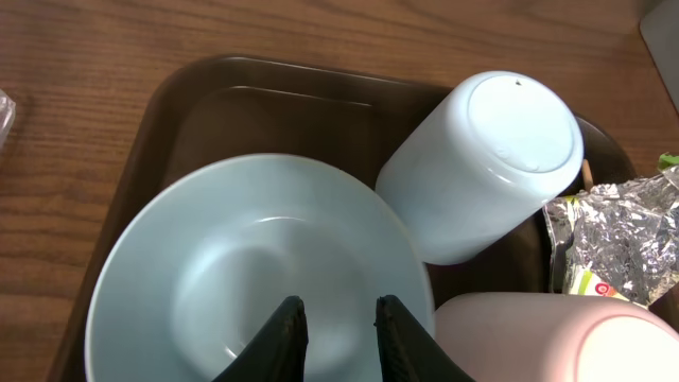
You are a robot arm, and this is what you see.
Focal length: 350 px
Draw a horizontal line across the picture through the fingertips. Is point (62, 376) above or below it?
Below.

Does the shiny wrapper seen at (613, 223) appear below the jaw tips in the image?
No.

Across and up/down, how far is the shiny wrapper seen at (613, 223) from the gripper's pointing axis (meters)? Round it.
0.15 meters right, 0.03 meters down.

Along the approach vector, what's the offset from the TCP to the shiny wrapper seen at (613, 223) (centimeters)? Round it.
9 centimeters.

